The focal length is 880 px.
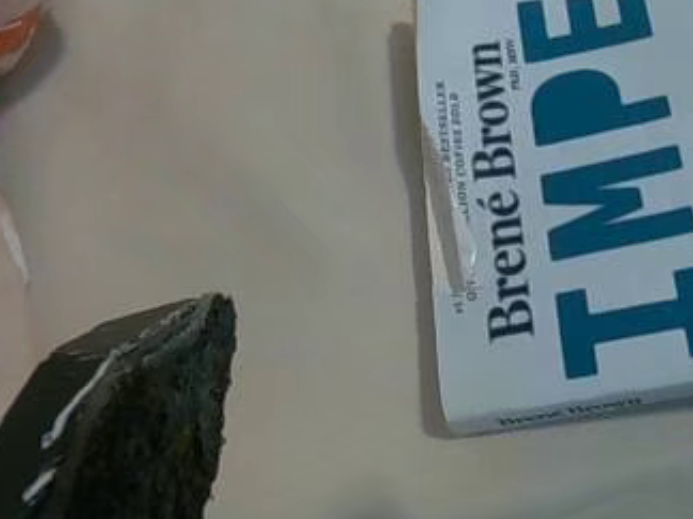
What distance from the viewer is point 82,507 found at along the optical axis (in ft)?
0.228

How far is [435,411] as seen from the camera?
22.5cm

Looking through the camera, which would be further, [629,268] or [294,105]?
[294,105]

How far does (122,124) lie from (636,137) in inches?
6.48

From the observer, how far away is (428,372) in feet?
0.752

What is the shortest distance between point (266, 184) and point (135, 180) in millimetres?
45

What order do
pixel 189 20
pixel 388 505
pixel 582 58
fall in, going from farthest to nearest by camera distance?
pixel 189 20 > pixel 582 58 > pixel 388 505

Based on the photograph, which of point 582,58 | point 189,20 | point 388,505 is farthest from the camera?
point 189,20

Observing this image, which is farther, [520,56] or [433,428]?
[520,56]

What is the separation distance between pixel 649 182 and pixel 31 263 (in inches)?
7.31

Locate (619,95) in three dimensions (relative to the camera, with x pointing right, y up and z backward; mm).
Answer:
(80, 48, -248)

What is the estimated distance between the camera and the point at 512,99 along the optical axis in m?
0.257

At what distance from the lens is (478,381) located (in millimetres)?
223

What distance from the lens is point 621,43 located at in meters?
0.256

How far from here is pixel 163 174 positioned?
28.2cm

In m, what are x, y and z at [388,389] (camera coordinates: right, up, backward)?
(0.011, -0.034, -0.231)

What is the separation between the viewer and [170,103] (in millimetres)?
292

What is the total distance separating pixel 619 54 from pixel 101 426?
221mm

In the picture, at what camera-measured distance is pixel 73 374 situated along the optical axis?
0.079 meters

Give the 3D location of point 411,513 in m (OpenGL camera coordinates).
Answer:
(0.017, -0.064, -0.220)

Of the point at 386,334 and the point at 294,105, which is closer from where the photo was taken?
the point at 386,334

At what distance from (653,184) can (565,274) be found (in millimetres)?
36

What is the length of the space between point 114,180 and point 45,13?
7.9 centimetres
